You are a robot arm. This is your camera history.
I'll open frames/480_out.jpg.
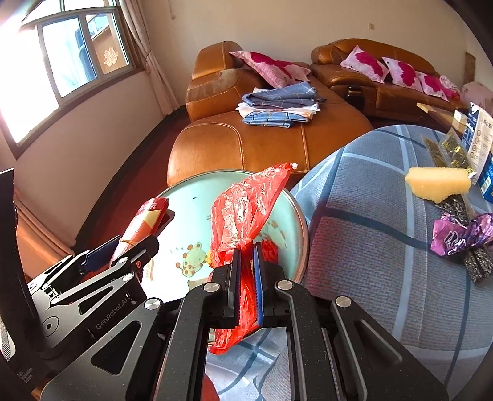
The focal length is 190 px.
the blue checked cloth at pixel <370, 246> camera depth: 13.3 cm
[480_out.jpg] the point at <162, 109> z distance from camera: 212.1 cm
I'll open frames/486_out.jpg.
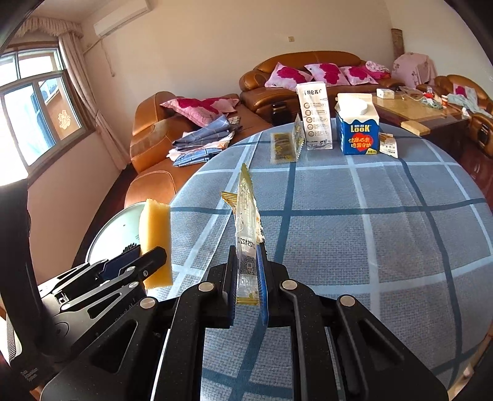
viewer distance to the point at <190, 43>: 176.7 cm
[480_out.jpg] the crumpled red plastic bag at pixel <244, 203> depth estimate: 14.4 cm
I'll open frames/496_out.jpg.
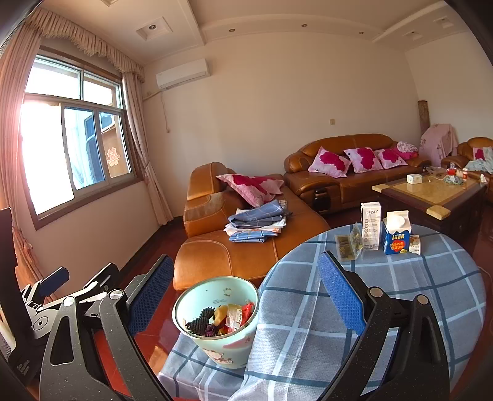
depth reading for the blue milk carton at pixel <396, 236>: 36.4 cm
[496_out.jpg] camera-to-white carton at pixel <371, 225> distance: 41.5 cm
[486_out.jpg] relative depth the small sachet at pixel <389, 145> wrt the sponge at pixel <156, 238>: 9.4 cm
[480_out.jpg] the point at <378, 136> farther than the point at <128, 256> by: 11.1 cm
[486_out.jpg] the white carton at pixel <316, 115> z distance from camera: 30.1 cm
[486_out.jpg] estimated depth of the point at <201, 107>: 139.7 cm
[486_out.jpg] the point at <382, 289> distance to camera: 13.2 cm
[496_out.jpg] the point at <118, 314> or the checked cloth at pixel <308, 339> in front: the point at <118, 314>
